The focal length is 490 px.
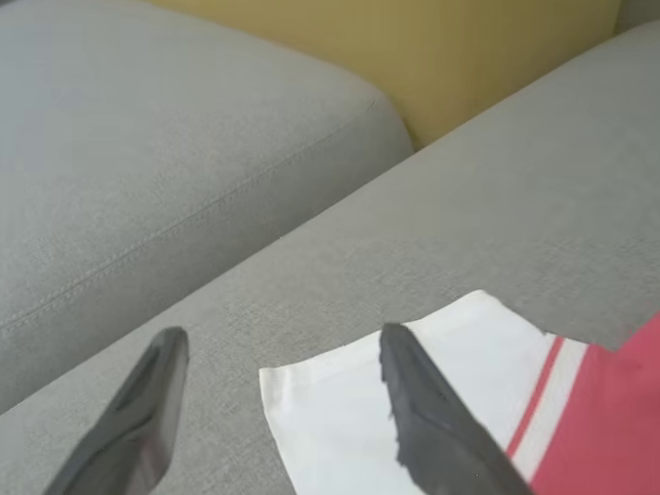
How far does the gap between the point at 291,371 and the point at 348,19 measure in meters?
0.517

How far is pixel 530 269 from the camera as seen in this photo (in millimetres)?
285

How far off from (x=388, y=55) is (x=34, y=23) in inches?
29.70

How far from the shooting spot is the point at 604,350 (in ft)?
0.761

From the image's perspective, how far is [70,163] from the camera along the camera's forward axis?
0.489 metres

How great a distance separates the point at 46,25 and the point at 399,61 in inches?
27.82

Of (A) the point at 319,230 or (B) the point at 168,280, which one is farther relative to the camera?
(B) the point at 168,280

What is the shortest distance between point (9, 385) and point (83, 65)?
1.610 ft

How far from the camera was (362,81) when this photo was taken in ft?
1.976

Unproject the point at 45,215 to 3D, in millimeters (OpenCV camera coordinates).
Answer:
(-267, -31, 439)

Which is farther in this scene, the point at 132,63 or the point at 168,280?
the point at 132,63

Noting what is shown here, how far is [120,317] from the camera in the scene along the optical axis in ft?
1.375

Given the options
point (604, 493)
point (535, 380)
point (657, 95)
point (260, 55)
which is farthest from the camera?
point (260, 55)

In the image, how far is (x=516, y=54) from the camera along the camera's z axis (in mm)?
570

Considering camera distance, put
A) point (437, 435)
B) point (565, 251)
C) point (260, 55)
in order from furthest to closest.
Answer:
1. point (260, 55)
2. point (565, 251)
3. point (437, 435)

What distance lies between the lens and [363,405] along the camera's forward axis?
0.230 m

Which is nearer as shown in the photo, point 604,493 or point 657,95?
point 604,493

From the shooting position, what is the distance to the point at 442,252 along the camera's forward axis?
0.309 meters

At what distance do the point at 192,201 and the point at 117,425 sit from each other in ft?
1.320

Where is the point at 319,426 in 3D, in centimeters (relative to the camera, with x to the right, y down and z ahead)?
(-0.5, 8.5, 22.5)

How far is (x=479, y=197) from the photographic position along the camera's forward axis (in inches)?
13.63

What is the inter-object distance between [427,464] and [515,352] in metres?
0.175

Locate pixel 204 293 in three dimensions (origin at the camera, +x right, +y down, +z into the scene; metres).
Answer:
(-0.089, 0.033, 0.342)
